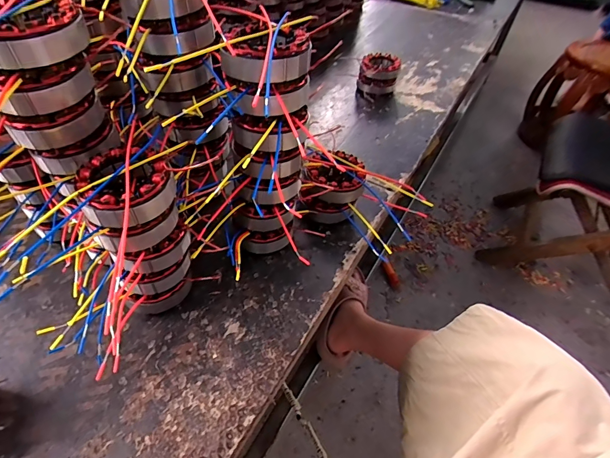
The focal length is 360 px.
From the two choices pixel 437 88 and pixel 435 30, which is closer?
pixel 437 88

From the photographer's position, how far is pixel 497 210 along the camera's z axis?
4.384 ft

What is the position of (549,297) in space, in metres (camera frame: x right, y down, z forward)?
(0.702, 0.200, 1.124)

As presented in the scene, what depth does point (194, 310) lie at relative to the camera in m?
0.431

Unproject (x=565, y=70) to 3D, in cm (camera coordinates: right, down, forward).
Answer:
(93.4, -57.4, 140.6)

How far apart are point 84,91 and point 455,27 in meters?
1.151

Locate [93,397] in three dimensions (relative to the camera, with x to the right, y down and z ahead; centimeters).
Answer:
(-22.0, 17.4, 35.3)

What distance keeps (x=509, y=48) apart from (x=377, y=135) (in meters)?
1.529

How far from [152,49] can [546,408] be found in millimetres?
591

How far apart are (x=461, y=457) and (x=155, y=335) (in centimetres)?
38.8

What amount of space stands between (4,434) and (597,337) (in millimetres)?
1298

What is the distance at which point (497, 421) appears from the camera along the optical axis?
1.471 ft

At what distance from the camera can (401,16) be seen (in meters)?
1.202

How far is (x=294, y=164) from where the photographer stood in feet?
1.392

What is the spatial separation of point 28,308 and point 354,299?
611mm

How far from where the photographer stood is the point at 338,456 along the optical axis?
819mm

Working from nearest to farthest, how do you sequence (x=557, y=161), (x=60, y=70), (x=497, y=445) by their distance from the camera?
(x=60, y=70)
(x=497, y=445)
(x=557, y=161)

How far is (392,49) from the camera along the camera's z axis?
1.065 metres

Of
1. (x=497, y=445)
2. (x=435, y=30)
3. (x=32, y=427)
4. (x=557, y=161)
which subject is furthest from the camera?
(x=435, y=30)

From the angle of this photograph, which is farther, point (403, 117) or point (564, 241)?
point (564, 241)

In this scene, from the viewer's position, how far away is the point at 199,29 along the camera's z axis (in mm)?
368

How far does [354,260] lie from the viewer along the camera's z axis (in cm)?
50.5

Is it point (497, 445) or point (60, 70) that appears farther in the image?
point (497, 445)
